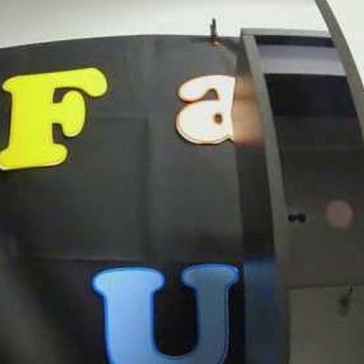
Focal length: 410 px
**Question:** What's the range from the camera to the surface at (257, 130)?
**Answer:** 514mm

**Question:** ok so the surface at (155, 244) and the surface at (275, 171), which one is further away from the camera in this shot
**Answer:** The surface at (155, 244)

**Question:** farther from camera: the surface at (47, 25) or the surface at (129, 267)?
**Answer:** The surface at (47, 25)

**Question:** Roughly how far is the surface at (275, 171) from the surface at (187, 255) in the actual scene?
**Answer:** 477mm

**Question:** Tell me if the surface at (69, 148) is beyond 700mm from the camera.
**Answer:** Yes

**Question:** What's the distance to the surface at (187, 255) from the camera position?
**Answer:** 886mm

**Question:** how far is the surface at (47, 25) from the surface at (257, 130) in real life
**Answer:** 938mm

